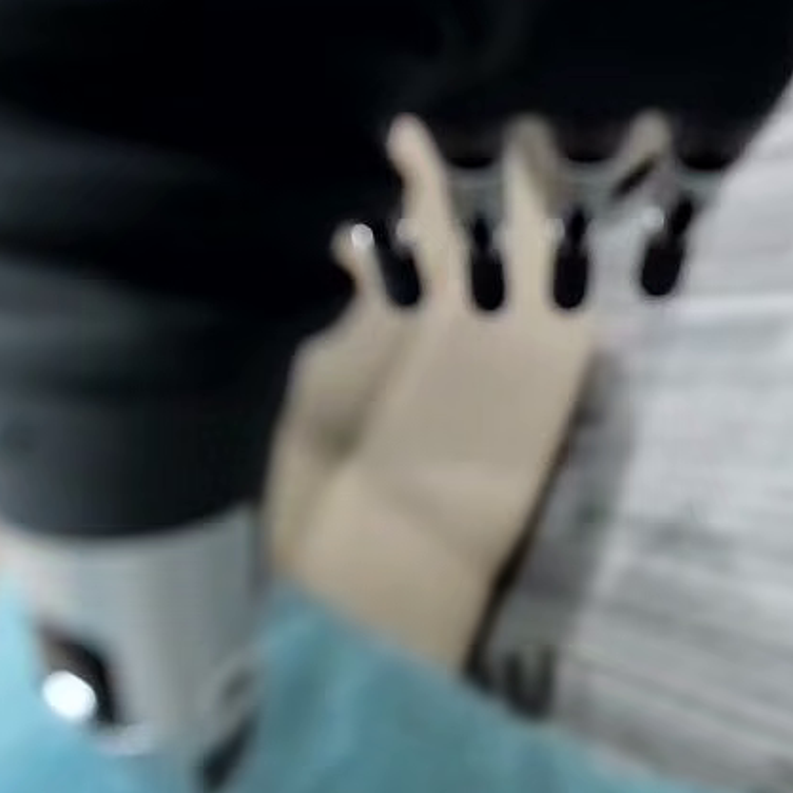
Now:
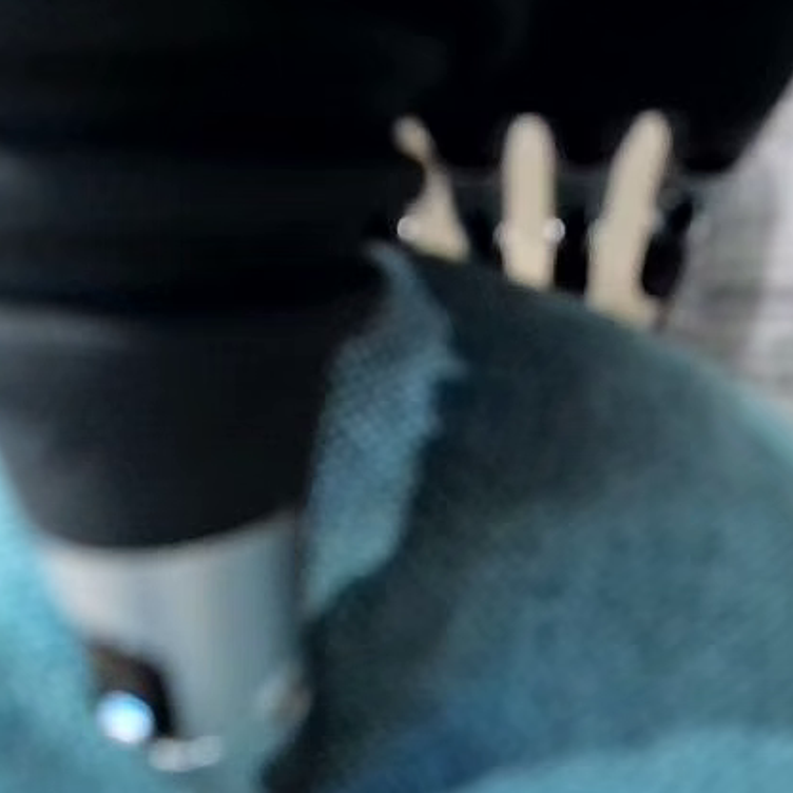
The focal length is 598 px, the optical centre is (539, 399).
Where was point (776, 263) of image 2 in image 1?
[627, 492]
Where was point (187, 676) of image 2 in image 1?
on the gripper
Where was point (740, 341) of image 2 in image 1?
[591, 560]
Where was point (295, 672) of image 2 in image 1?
on the gripper
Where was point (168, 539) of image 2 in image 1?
on the gripper
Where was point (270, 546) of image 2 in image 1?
on the gripper
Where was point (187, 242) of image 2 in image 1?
on the gripper
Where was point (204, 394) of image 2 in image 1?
on the gripper
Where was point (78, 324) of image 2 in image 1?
on the gripper
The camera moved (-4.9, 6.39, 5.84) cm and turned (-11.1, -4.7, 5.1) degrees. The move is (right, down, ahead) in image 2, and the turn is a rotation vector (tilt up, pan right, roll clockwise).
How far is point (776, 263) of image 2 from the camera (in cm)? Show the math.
Match in image 1: (627, 492)
Lens distortion: small
Without the rotation = (627, 492) rotated by (11.1, 4.7, -5.1) degrees = (680, 366)
Disparity in y = 366 - 263 = 103 px
Pixels from centre = 366 - 399 = -33 px
Depth = (focal length × move down - pixels from centre × move ahead) / disparity = (598 × 6.39 - (-33) × 5.84) / 103 = (3821.22 - (-192.72)) / 103 = 4013.94 / 103 = 39.0 cm
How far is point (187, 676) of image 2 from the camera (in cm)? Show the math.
Match in image 1: it moves with the camera, so can't triangulate
Estimated depth ≈ 6.0 cm
